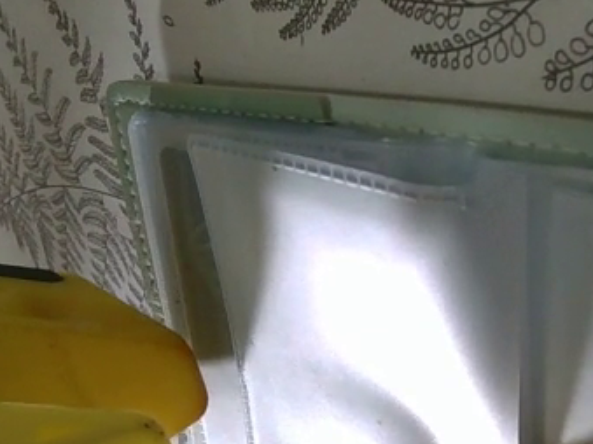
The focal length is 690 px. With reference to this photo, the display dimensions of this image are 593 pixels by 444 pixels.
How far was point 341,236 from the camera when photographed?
0.313 feet

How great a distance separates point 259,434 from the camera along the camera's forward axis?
0.130m

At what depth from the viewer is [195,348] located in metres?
0.142

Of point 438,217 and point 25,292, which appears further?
point 25,292

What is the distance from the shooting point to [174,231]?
13.3 centimetres

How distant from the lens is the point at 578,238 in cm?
6.7

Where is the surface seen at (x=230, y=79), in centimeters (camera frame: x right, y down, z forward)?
(-1.1, -2.3, 11.5)

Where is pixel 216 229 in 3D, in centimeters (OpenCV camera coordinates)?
(-1.4, 0.2, 12.3)

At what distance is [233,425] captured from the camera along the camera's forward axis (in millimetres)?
139

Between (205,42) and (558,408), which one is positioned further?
(205,42)

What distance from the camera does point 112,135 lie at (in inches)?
6.14

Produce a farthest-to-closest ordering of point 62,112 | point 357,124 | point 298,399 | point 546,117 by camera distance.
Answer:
point 62,112, point 298,399, point 357,124, point 546,117

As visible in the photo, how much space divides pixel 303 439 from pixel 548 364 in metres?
0.057

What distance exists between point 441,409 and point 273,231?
3.8 centimetres

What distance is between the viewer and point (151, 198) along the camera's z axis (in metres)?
0.137

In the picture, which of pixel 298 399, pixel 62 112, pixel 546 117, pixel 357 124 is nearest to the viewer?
pixel 546 117

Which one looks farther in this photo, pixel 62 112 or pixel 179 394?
pixel 62 112

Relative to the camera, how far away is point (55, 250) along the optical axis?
20.9 cm

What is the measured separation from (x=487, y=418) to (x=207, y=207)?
0.063m

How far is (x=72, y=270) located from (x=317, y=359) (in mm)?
117

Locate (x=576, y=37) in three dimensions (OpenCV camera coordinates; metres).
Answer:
(0.028, -0.018, 0.066)

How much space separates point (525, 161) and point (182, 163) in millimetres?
71

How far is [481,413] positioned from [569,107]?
3.9 cm
